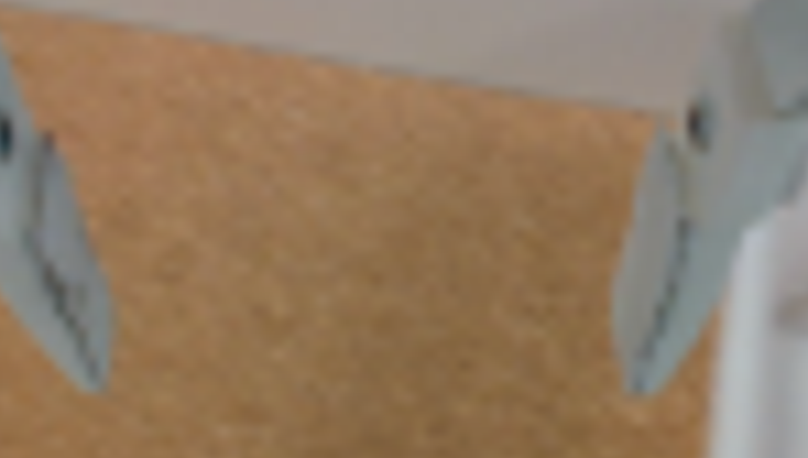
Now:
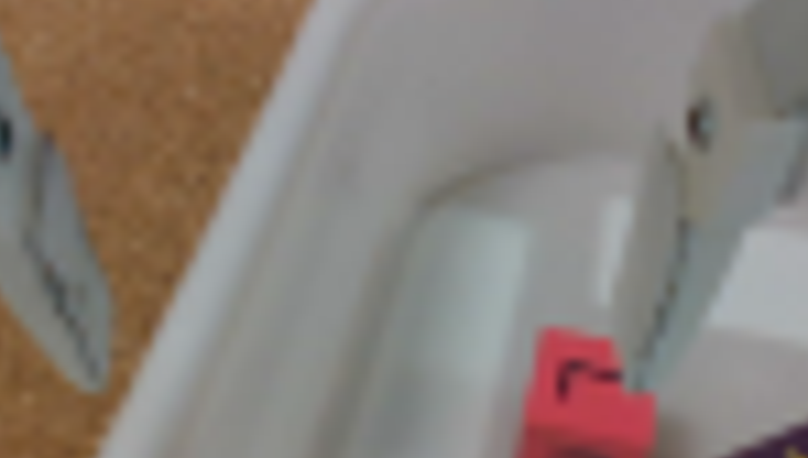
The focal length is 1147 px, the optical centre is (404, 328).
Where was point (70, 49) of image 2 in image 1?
[401, 185]
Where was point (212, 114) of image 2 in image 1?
[542, 247]
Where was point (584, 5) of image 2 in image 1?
out of view
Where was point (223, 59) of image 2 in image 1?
[538, 192]
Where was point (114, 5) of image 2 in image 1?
[428, 139]
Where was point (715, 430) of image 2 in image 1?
out of view
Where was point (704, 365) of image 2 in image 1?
out of view
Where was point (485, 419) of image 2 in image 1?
out of view
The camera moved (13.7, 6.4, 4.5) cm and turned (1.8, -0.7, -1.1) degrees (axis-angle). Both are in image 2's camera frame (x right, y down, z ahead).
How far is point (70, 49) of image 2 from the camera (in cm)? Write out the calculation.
In image 1: (401, 185)
Lens distortion: small
With the camera's turn undone = (401, 185) rotated by (-1.8, 0.7, 1.1) degrees = (417, 222)
Disparity in x = 417 - 70 = 347 px
Pixels from centre = 417 - 404 = 13 px
Depth = (focal length * move right - pixels from centre * move ahead) / disparity = (1147 * 13.7 - 13 * 4.5) / 347 = (15713.9 - 58.5) / 347 = 15655.4 / 347 = 45.1 cm
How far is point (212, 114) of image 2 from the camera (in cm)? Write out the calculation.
In image 1: (542, 247)
Lens distortion: small
With the camera's turn undone = (542, 247) rotated by (-1.8, 0.7, 1.1) degrees = (557, 286)
Disparity in x = 557 - 212 = 345 px
Pixels from centre = 557 - 404 = 153 px
Depth = (focal length * move right - pixels from centre * move ahead) / disparity = (1147 * 13.7 - 153 * 4.5) / 345 = (15713.9 - 688.5) / 345 = 15025.4 / 345 = 43.6 cm
